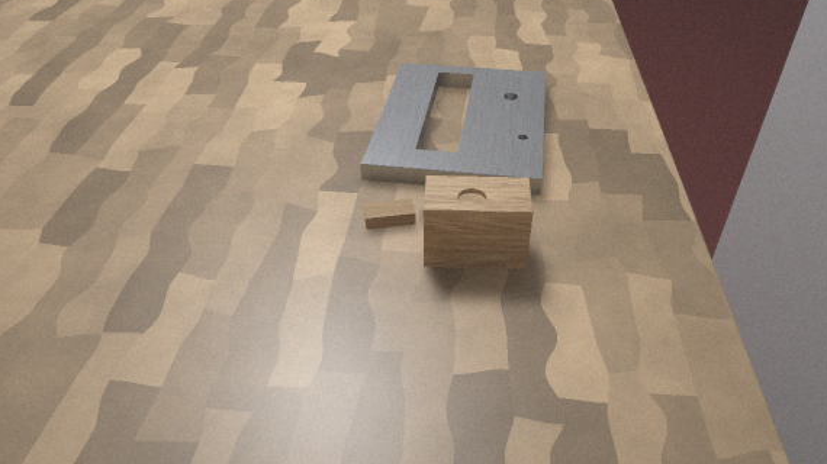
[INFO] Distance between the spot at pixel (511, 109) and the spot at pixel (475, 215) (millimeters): 214
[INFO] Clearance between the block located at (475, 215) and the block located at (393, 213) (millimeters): 12
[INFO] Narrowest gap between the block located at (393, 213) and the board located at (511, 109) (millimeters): 35
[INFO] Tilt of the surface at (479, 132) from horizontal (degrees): 0
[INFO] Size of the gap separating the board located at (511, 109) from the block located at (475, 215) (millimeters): 53
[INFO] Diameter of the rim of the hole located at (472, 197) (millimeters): 21
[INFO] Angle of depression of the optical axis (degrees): 41
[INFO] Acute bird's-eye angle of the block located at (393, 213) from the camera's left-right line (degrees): 8
